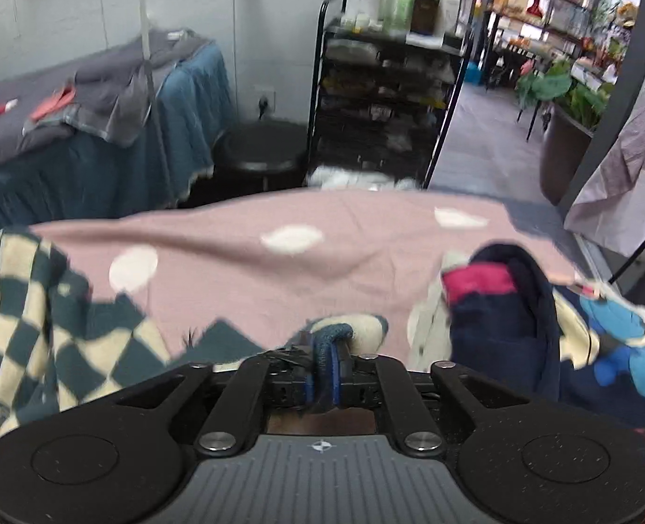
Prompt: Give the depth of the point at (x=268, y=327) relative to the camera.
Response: 30.8 cm

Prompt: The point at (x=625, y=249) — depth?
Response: 113.5 cm

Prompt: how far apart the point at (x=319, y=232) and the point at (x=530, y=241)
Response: 23.7 cm

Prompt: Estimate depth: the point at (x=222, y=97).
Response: 99.3 cm

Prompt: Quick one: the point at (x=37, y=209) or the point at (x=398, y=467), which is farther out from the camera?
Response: The point at (x=37, y=209)

